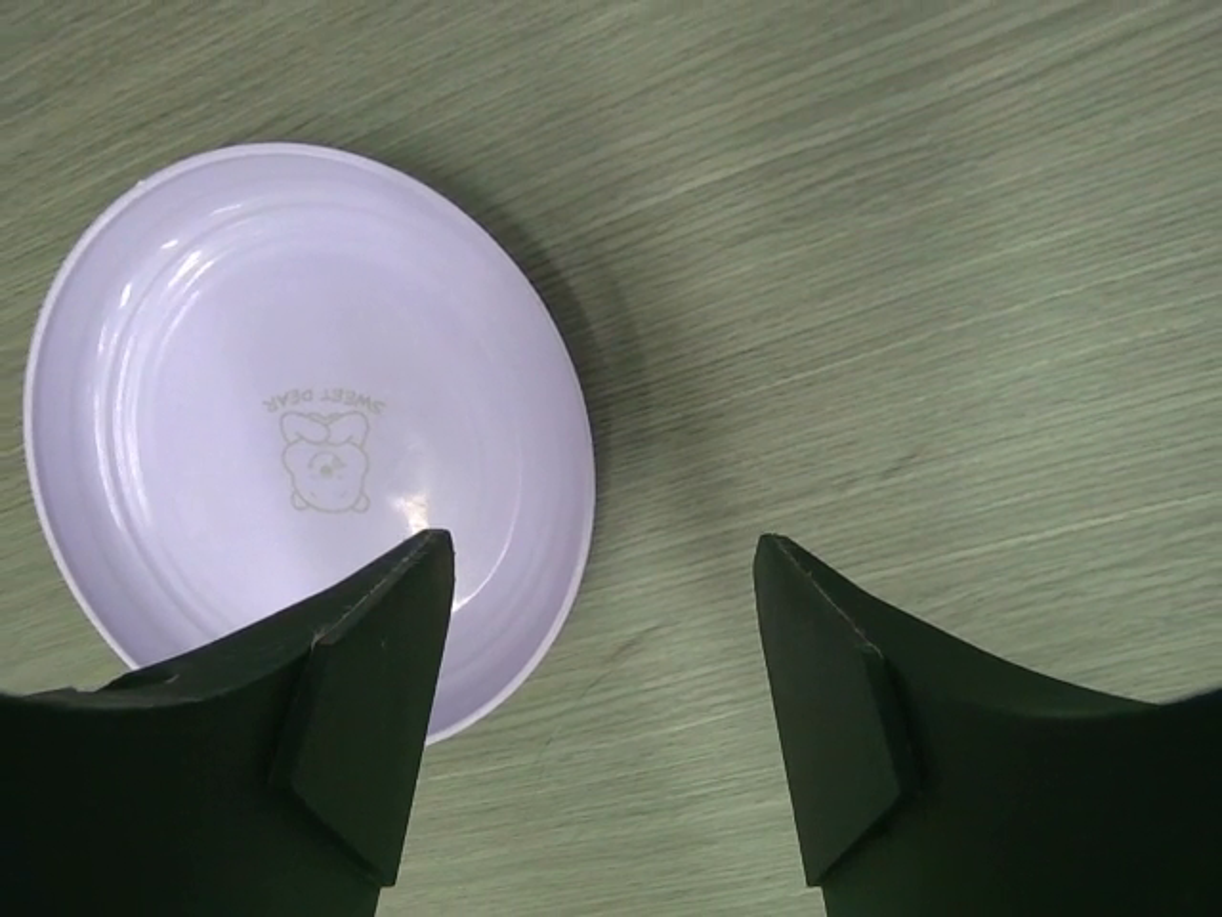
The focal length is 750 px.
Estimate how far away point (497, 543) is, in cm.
24.8
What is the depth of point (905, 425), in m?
0.224
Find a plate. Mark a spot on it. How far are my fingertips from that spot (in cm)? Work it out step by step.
Where the fingertips would meet: pixel (599, 548), depth ~ 14.9 cm
Plate: pixel (294, 367), depth ~ 25.1 cm
Forward = object depth - fingertip depth = 25.1 - 14.9 = 10.2 cm
Right of the fingertips ~ -10.5 cm
Down from the fingertips ~ -4.8 cm
Straight-line distance = sqrt(forward**2 + right**2 + down**2) = sqrt(10.2**2 + (-10.5)**2 + (-4.8)**2) = 15.4 cm
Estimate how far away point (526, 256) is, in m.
0.235
